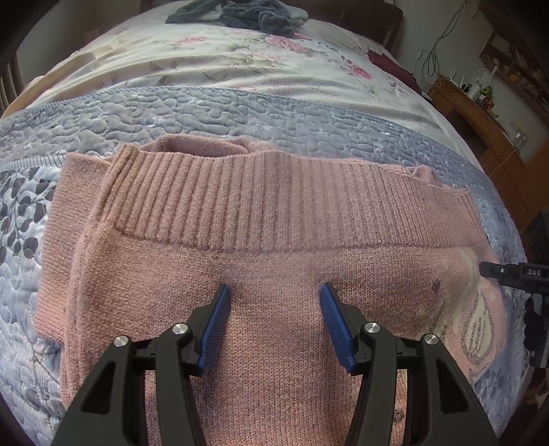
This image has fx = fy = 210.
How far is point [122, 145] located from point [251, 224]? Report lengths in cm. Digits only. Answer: 13.0
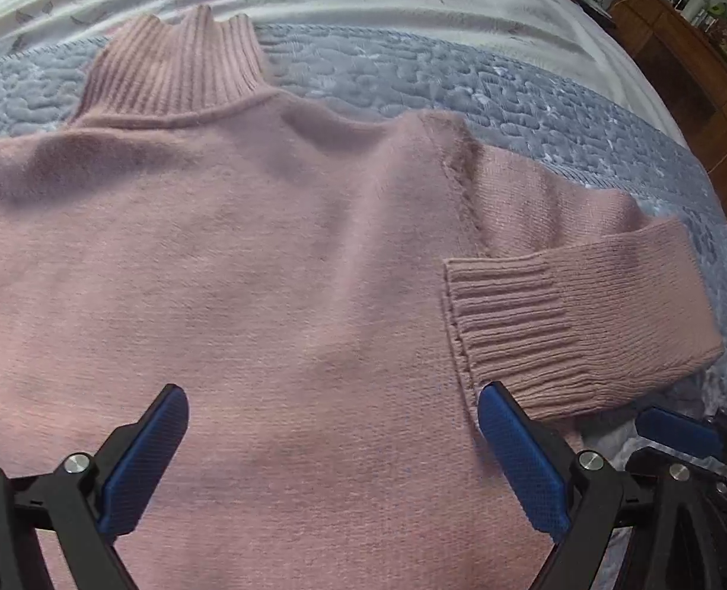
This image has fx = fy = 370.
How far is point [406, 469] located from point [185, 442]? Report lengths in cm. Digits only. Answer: 9.6
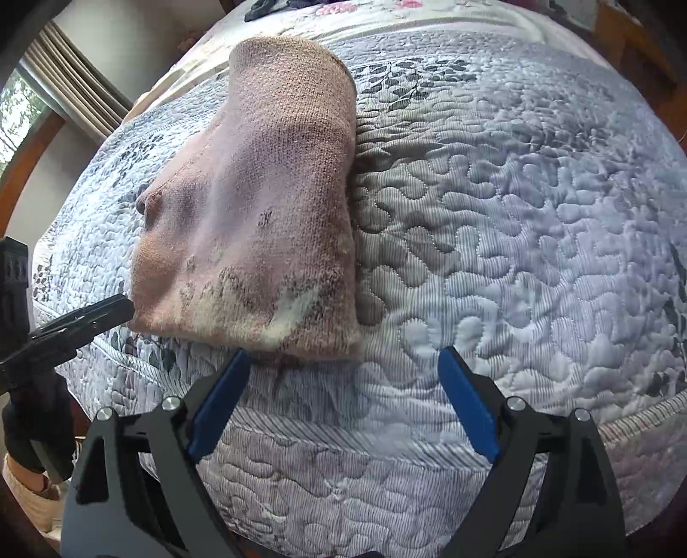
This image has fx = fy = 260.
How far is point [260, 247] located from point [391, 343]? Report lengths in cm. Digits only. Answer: 10.7
